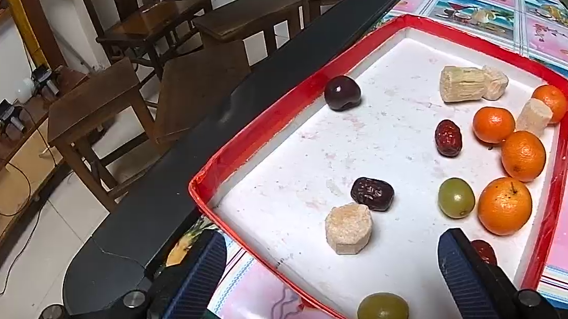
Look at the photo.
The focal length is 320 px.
- Between the dark date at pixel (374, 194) and the image centre, which has the smaller pixel x-coordinate, the centre or the object?
- The centre
- Sorting the image centre and the dark date by x ascending, which comes first, the object or the centre?
- The centre
